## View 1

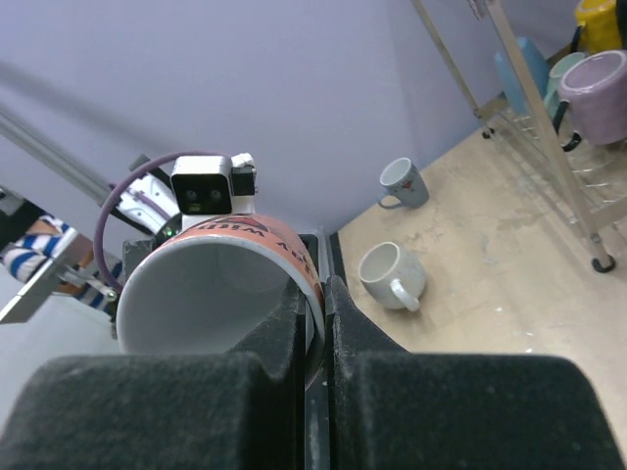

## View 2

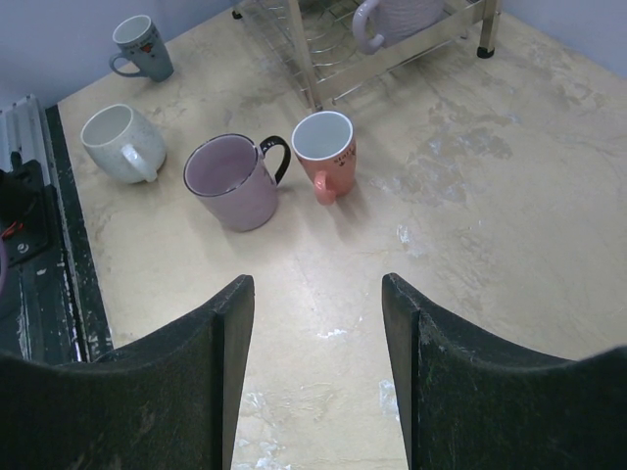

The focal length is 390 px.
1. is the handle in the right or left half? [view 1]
Right
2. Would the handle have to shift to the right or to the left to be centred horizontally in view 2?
Right
